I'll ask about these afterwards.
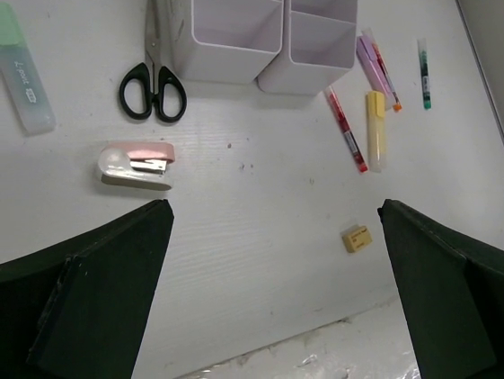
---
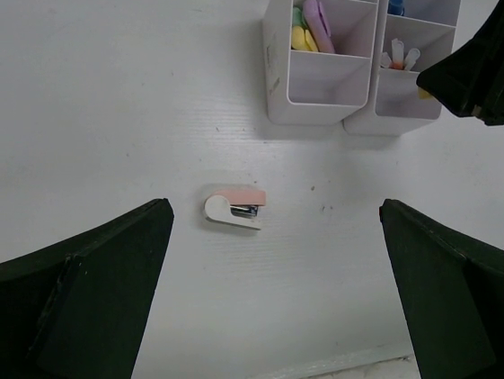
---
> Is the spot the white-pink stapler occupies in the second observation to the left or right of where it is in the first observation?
right
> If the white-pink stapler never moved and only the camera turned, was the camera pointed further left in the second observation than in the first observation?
yes
